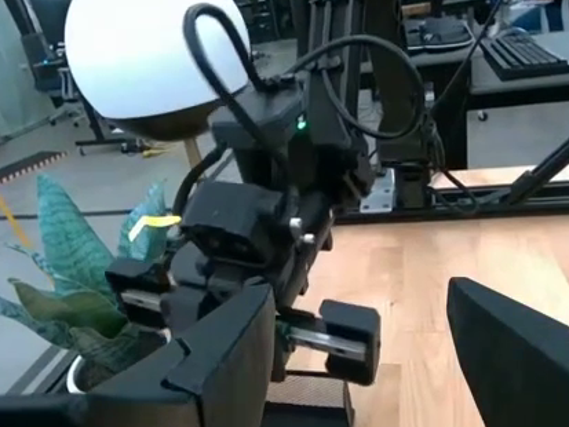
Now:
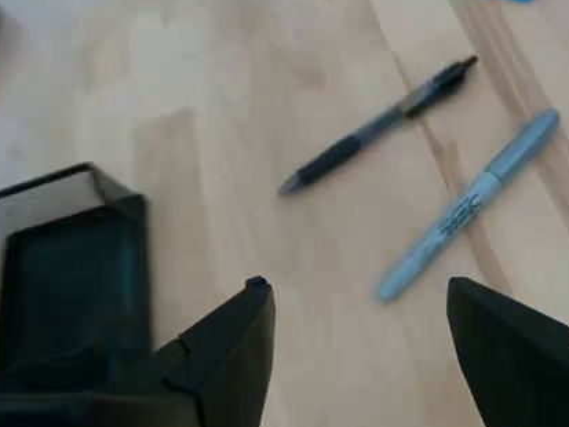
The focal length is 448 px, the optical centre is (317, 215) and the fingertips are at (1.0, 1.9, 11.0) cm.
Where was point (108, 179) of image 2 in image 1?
[348, 394]
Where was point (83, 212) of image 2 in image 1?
[327, 407]
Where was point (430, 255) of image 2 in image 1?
out of view
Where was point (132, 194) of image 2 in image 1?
[354, 408]
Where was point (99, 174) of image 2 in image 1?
[347, 388]
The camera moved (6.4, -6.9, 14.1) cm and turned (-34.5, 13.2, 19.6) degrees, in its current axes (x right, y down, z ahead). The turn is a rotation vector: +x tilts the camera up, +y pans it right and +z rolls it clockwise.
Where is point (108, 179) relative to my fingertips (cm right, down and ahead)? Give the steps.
Same point in image 1: (348, 394)
Lens distortion: small
Corrected for the turn = (348, 394) rotated by (34.5, -13.2, -19.6) degrees = (254, 116)
Parallax in x = 254 - 108 = 146 px
Pixels from centre = 254 - 317 = -63 px
Depth = (focal length · move right - pixels from centre · move ahead) / parallax = (448 · 6.4 - (-63) · 14.1) / 146 = (2867.2 - (-888.3)) / 146 = 3755.5 / 146 = 25.7 cm
Right of the camera ≈ -12.2 cm
Down from the camera ≈ -2.1 cm
From the fingertips = (right, down, depth) - fingertips = (-12.2, -2.1, 25.7) - (1.0, 1.9, 11.0) = (-13.2, -4.0, 14.7) cm
Between the fingers? no
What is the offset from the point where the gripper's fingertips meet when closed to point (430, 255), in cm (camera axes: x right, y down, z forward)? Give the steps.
Same point in image 1: out of view, so can't triangulate
Depth ≈ 23.3 cm
Right of the camera = (x - centre x) · depth / focal length = (430 - 317) · 23.3 / 448 = 5.9 cm
Down from the camera = (y - centre y) · depth / focal length = (255 - 215) · 23.3 / 448 = 2.1 cm
From the fingertips = (right, down, depth) - fingertips = (5.9, 2.1, 23.3) - (1.0, 1.9, 11.0) = (4.9, 0.2, 12.3) cm
Between the fingers? no
